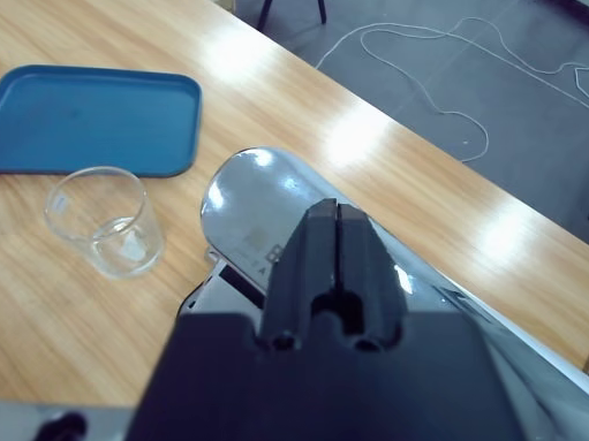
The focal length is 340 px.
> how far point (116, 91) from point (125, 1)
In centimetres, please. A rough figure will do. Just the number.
22
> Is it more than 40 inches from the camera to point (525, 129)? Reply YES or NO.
YES
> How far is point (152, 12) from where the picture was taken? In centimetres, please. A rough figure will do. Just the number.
57
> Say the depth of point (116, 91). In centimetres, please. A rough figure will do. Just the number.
47
